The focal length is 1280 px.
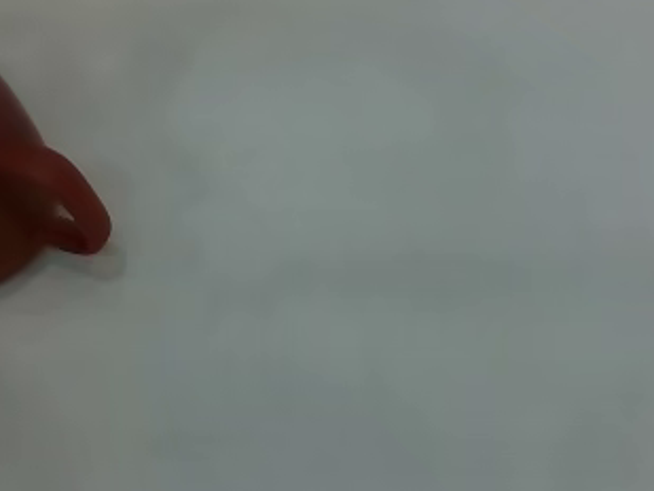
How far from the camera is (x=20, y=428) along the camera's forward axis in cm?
52.9

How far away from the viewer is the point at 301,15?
640mm

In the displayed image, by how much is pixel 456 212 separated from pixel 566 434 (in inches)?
4.57

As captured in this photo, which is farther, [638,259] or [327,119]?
[327,119]

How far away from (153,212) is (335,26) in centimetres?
13.3

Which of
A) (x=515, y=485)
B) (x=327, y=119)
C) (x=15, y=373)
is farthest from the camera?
(x=327, y=119)

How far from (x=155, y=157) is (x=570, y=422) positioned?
227 mm

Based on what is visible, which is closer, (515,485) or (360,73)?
(515,485)

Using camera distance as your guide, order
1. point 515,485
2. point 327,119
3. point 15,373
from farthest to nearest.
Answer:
1. point 327,119
2. point 15,373
3. point 515,485

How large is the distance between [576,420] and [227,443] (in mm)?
140

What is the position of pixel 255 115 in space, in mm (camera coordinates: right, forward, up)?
(-34, 609, 61)

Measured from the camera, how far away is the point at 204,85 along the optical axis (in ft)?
2.04

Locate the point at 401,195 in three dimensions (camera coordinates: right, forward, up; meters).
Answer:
(0.033, 0.577, 0.022)

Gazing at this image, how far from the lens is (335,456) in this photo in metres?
0.51

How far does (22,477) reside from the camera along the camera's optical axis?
516 millimetres

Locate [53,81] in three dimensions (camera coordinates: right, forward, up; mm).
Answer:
(-132, 631, 79)

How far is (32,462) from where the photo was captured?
1.705 feet

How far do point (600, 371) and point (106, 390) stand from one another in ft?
0.67

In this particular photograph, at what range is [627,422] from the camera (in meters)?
0.51

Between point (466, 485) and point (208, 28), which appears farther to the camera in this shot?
point (208, 28)

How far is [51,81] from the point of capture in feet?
2.07

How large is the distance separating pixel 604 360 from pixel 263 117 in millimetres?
197

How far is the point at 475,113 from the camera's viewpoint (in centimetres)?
59.8
